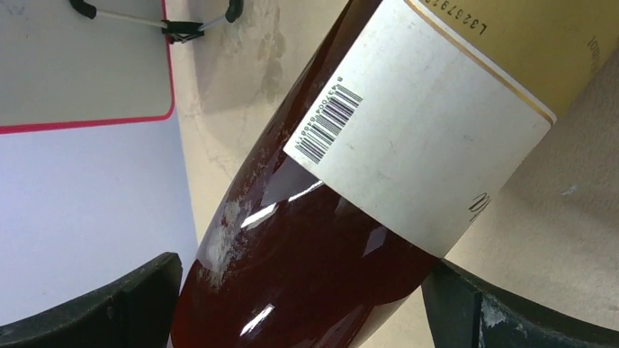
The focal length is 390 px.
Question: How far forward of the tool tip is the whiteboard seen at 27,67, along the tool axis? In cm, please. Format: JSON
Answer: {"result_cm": 18.7}

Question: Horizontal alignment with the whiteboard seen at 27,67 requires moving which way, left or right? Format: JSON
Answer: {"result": "left"}

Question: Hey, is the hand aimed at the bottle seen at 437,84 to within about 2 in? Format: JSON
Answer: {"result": false}

